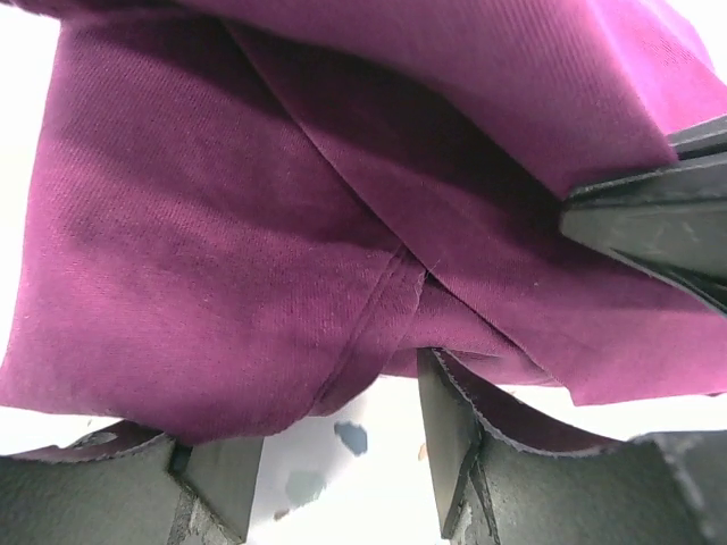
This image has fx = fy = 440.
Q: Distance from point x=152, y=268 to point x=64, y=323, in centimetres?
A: About 1.7 cm
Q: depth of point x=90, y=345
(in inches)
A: About 3.1 in
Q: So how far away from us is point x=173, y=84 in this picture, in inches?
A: About 3.2 in
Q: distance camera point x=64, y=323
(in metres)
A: About 0.078 m
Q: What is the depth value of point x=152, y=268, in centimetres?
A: About 8.3 cm
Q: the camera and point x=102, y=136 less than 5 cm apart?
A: No
